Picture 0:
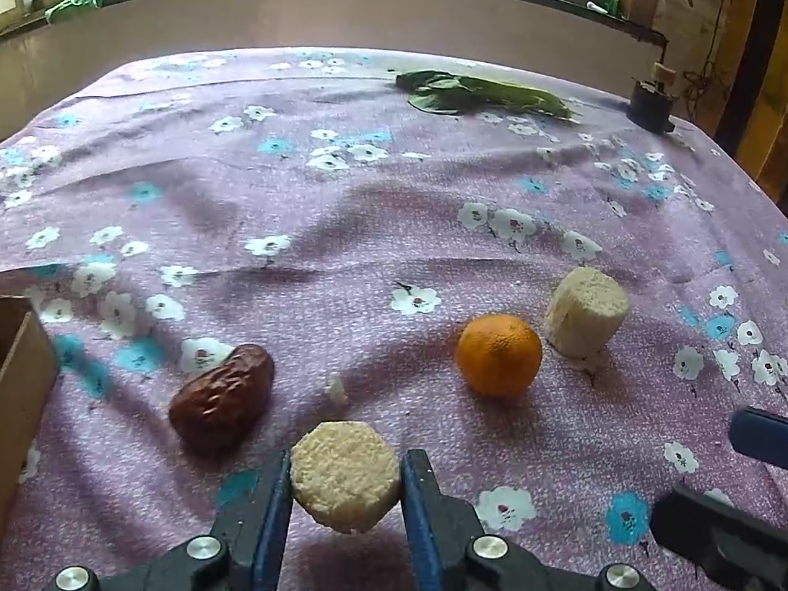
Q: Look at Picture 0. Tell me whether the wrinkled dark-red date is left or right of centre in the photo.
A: left
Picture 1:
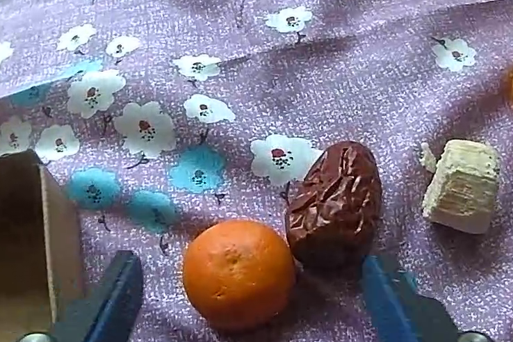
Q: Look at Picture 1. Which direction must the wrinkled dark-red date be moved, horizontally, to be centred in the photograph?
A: left
